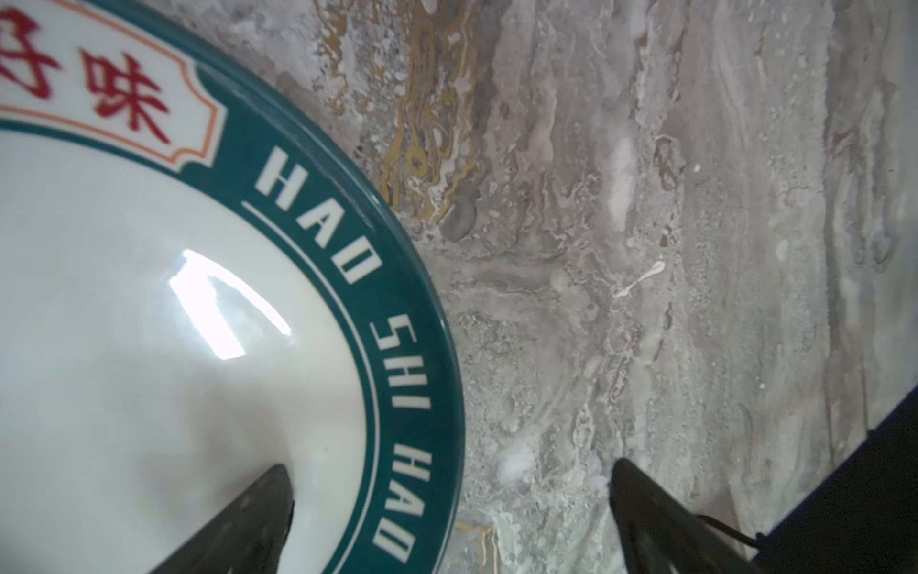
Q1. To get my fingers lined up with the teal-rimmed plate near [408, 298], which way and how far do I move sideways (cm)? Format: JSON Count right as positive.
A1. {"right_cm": -1.1}

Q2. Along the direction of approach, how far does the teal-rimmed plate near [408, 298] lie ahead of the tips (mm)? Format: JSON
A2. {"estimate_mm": 23}

